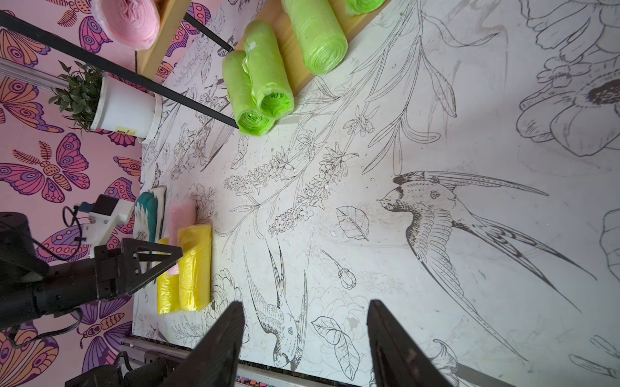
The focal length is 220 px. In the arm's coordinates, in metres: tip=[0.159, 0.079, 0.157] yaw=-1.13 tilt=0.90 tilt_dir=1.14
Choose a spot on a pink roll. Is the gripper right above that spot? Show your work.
Pink roll: pixel (128, 19)
Where the gripper would land: (405, 269)
Error right in the picture ≈ -0.172 m
Error up in the picture ≈ 0.214 m
Picture right, in the arm's axes = (cos(yaw), sin(yaw)) = (cos(-1.13), sin(-1.13)) = (0.427, -0.904)
Picture up, in the arm's axes = (-sin(yaw), cos(yaw)) = (0.904, 0.427)
Move = error right × picture right + error up × picture up = -0.172 × (0.427, -0.904) + 0.214 × (0.904, 0.427) = (0.120, 0.247) m
Target = tip + move = (0.159, 0.079) + (0.120, 0.247) = (0.279, 0.326) m
Distance to move = √(0.120² + 0.247²) = 0.275 m
Lined up (within 0.02 m)? 0.275 ≥ 0.02, so no
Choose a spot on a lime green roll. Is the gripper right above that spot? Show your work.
Lime green roll: pixel (319, 34)
Where the gripper would land: (405, 269)
Error right in the picture ≈ -0.059 m
Error up in the picture ≈ 0.241 m
Picture right, in the arm's axes = (cos(yaw), sin(yaw)) = (cos(-1.13), sin(-1.13)) = (0.427, -0.904)
Picture up, in the arm's axes = (-sin(yaw), cos(yaw)) = (0.904, 0.427)
Move = error right × picture right + error up × picture up = -0.059 × (0.427, -0.904) + 0.241 × (0.904, 0.427) = (0.193, 0.156) m
Target = tip + move = (0.159, 0.079) + (0.193, 0.156) = (0.352, 0.235) m
Distance to move = √(0.193² + 0.156²) = 0.248 m
Lined up (within 0.02 m)? 0.248 ≥ 0.02, so no
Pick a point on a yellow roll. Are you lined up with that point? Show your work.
Yellow roll: pixel (194, 235)
Where the gripper would land: (405, 269)
Error right in the picture ≈ -0.348 m
Error up in the picture ≈ 0.026 m
Picture right, in the arm's axes = (cos(yaw), sin(yaw)) = (cos(-1.13), sin(-1.13)) = (0.427, -0.904)
Picture up, in the arm's axes = (-sin(yaw), cos(yaw)) = (0.904, 0.427)
Move = error right × picture right + error up × picture up = -0.348 × (0.427, -0.904) + 0.026 × (0.904, 0.427) = (-0.125, 0.326) m
Target = tip + move = (0.159, 0.079) + (-0.125, 0.326) = (0.034, 0.405) m
Distance to move = √((-0.125)² + 0.326²) = 0.349 m
Lined up (within 0.02 m)? 0.349 ≥ 0.02, so no
